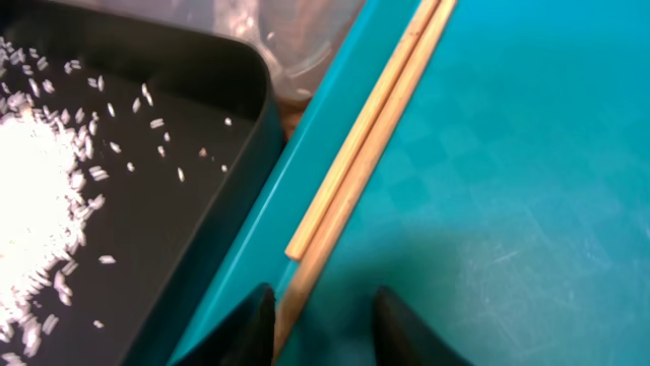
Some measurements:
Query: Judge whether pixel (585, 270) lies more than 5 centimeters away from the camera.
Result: Yes.
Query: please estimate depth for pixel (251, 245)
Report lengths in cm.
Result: 11 centimeters.
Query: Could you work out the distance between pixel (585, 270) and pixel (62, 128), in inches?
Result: 9 inches.
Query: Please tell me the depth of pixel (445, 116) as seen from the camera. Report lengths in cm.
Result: 13 centimeters.
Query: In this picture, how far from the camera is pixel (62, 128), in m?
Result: 0.17 meters.
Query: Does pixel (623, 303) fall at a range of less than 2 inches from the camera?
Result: No.
